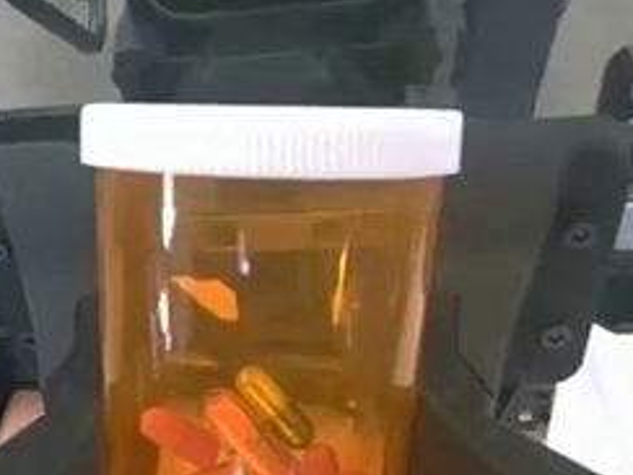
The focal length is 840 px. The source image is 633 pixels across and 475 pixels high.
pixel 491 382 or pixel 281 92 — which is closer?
pixel 491 382

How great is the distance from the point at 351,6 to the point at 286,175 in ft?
0.260

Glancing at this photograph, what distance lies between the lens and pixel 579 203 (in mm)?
143

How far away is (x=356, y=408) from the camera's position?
0.096 meters

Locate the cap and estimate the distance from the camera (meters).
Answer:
(271, 144), 0.087 meters

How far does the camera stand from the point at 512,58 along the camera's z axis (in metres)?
0.581

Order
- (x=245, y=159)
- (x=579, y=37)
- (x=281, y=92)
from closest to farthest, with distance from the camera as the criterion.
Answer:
1. (x=245, y=159)
2. (x=281, y=92)
3. (x=579, y=37)

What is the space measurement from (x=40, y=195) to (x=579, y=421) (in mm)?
400

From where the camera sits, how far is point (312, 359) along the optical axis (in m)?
0.094

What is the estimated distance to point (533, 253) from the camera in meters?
0.137

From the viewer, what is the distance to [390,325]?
0.320ft

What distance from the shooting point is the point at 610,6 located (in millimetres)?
2964

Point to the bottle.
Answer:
[260,432]

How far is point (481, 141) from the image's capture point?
0.446ft

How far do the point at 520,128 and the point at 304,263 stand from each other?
0.058 metres

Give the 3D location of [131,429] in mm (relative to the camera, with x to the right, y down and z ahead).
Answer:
(-22, 23, 98)

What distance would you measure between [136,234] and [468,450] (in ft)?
0.140

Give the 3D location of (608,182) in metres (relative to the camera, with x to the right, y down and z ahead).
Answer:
(0.045, -0.008, 0.142)

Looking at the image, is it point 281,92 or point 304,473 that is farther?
point 281,92
